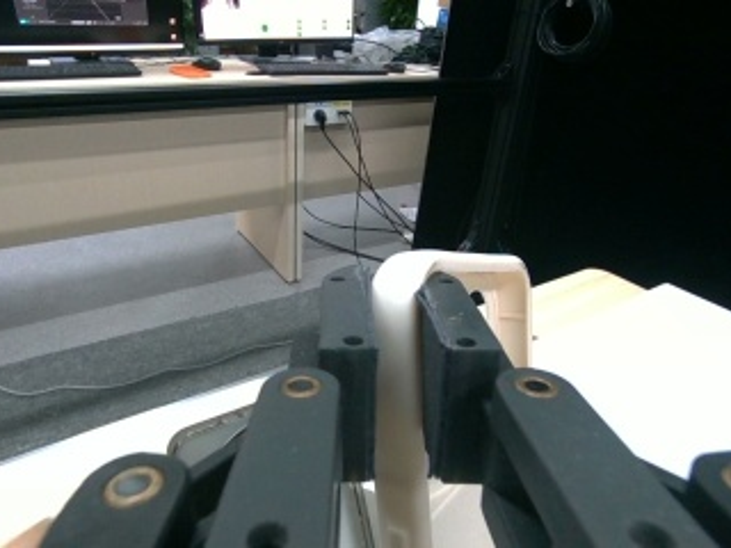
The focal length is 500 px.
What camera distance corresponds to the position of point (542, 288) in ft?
2.17

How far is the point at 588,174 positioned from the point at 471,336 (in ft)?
4.52

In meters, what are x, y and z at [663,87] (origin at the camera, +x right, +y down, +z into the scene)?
(0.664, -0.416, 1.124)

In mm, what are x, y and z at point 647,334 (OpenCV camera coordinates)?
(302, 65, 542)

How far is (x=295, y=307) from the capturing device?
1.76m

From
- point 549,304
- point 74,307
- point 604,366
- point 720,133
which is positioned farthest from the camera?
point 74,307

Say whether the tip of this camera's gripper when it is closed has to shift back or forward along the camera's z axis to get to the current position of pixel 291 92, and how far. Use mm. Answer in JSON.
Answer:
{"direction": "forward", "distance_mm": 995}

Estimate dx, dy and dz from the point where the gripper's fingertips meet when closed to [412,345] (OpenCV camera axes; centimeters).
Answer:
(0.3, 0.7, -1.6)

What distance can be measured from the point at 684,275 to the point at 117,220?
1.50 metres

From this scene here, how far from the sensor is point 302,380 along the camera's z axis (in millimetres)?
73

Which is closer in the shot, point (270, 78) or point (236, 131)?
point (270, 78)

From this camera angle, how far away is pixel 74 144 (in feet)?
4.22

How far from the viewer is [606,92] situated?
122.6cm

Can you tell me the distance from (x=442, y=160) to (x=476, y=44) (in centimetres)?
33.1

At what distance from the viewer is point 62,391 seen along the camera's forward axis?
1.32 m

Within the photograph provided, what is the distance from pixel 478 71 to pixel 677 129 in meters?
0.52

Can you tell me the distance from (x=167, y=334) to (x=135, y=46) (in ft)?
3.07

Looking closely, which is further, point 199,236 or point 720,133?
point 199,236

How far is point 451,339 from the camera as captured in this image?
3.16 inches

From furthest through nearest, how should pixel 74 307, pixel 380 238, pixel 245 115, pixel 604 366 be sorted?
1. pixel 380 238
2. pixel 74 307
3. pixel 245 115
4. pixel 604 366

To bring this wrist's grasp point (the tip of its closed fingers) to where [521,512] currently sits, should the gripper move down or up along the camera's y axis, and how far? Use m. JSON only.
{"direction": "down", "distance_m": 0.026}

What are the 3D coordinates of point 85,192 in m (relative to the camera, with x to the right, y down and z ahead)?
(-0.789, -0.228, 1.352)

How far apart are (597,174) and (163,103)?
1.05 metres

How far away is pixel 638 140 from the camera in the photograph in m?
1.19

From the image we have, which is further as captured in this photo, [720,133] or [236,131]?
[236,131]

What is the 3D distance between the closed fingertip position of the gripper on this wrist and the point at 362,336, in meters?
0.03

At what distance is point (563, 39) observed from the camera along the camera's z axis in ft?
4.11
